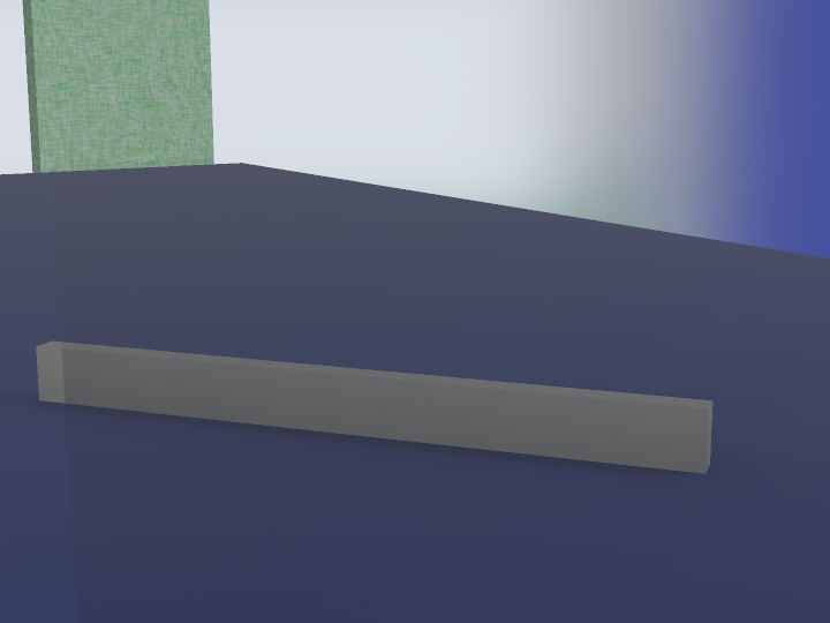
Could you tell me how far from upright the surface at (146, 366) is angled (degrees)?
0 deg.

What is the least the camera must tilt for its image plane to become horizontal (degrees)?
79 deg.

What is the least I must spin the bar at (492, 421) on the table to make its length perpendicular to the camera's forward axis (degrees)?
21 deg.

